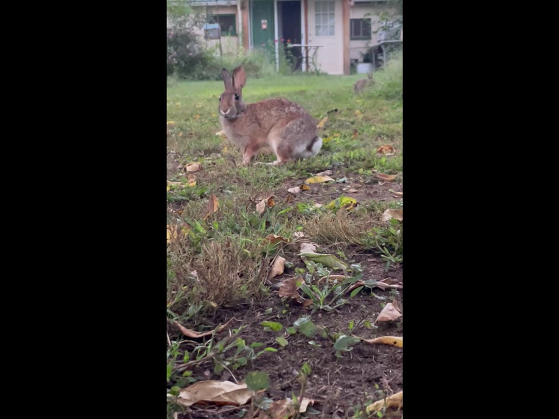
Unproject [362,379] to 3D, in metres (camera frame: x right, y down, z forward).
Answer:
(0.17, 0.36, 1.30)

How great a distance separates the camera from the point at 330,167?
132 inches

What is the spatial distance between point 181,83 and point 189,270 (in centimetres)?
571

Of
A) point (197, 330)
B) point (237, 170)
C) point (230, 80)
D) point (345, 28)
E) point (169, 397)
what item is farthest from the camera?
point (345, 28)

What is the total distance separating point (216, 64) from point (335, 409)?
251 inches

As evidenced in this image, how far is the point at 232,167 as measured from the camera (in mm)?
3301

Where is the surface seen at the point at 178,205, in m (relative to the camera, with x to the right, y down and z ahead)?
(-0.42, -0.02, 2.59)

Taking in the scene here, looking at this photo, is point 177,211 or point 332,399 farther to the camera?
point 177,211

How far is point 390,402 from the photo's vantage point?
117cm

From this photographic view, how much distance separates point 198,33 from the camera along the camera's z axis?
729cm

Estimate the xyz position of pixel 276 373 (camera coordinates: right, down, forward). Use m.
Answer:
(-0.01, 0.35, 1.31)

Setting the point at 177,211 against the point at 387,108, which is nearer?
the point at 177,211

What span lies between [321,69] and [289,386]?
6881 mm

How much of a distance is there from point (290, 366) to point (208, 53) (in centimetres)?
622

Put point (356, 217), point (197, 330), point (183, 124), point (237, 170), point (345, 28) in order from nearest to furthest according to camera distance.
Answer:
point (197, 330)
point (356, 217)
point (237, 170)
point (183, 124)
point (345, 28)

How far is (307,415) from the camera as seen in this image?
3.76 ft

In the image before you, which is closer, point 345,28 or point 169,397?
point 169,397

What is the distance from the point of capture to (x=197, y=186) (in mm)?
2851

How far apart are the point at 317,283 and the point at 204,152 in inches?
85.6

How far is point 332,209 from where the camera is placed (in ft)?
8.13

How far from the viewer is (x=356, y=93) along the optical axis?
665cm

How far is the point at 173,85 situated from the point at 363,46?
255 centimetres

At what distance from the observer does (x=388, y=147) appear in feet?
12.1
